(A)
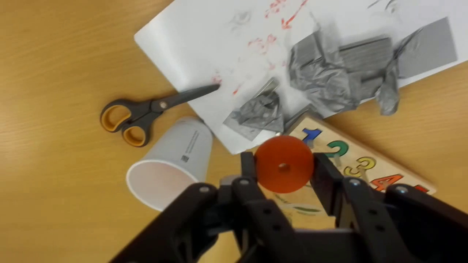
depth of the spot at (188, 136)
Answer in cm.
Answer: roughly 32.5 centimetres
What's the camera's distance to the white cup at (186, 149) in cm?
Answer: roughly 30.2 centimetres
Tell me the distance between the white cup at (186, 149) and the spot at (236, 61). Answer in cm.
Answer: roughly 11.6 centimetres
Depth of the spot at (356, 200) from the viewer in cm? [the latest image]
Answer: roughly 10.5 centimetres
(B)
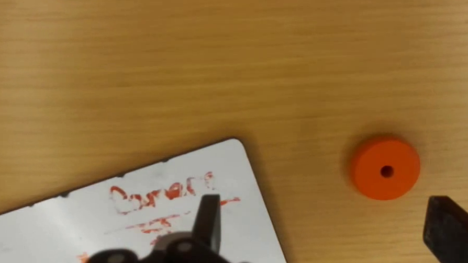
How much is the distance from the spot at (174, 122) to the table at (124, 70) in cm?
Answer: roughly 3.7 centimetres
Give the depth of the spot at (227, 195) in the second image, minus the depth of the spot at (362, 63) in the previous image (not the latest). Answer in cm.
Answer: -4.9 centimetres
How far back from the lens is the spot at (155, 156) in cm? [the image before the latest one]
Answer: roughly 28.3 centimetres
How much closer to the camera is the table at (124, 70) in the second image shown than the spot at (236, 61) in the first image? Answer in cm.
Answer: 9.6 centimetres
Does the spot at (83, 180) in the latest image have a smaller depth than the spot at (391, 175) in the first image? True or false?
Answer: true
